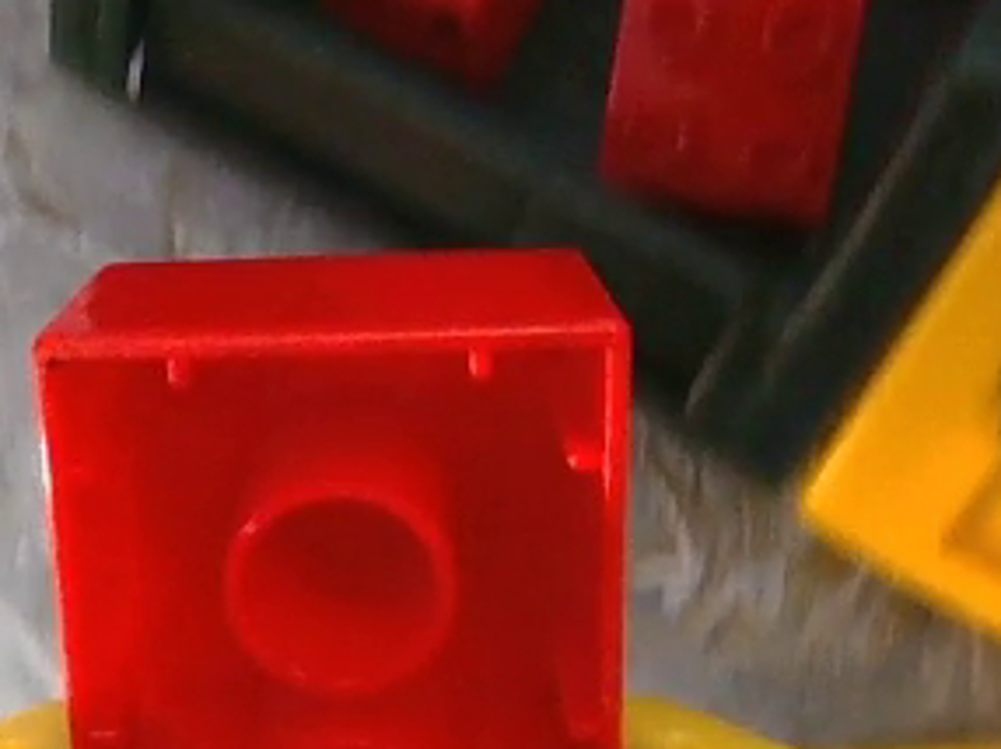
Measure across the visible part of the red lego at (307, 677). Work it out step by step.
Actual span: about 3.0 cm
Edges: (68, 677), (621, 677)
Span in the image = 621 - 68 = 553 px
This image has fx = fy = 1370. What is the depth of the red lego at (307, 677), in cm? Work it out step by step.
Depth = focal length * actual span / span in the image = 1370 * 3.0 / 553 = 7.4 cm
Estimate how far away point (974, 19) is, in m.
0.13
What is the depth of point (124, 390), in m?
0.07
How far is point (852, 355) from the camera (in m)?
0.15
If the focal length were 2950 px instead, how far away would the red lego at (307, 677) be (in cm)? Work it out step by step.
Depth = focal length * actual span / span in the image = 2950 * 3.0 / 553 = 16.0 cm
